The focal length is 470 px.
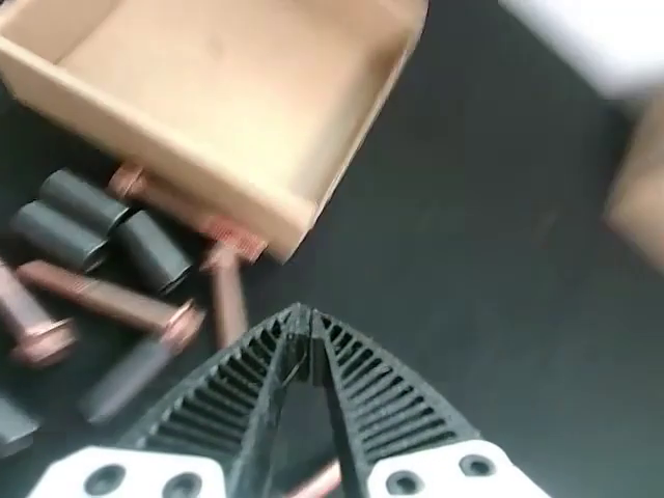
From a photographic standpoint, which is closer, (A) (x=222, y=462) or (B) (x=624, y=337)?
(A) (x=222, y=462)

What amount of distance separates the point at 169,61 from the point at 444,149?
6.58 inches

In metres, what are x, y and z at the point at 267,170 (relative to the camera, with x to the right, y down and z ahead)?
(-0.041, -0.042, 0.250)

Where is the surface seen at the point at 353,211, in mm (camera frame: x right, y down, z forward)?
(5, -21, 258)

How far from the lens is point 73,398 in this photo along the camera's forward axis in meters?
0.19

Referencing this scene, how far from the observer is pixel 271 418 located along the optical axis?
0.10 meters

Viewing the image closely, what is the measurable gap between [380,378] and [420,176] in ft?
0.64

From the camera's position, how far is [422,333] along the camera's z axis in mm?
243

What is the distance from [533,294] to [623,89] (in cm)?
21.8

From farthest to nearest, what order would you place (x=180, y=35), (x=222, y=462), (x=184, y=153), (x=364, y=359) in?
(x=180, y=35)
(x=184, y=153)
(x=364, y=359)
(x=222, y=462)

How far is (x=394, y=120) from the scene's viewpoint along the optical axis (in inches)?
11.42

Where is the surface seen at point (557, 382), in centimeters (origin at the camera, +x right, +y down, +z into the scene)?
(11.6, 7.2, 25.5)

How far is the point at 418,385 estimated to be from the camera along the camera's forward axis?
0.10m

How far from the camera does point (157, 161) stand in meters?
0.21

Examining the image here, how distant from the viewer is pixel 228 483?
0.248 ft

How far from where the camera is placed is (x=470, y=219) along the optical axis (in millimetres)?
279

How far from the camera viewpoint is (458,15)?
0.34m

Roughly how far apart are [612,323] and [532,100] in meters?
0.16

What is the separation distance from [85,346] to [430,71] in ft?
0.85

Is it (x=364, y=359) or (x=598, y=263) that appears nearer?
(x=364, y=359)

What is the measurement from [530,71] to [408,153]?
0.14m

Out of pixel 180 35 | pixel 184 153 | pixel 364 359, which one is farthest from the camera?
pixel 180 35

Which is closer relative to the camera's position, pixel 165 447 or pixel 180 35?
pixel 165 447
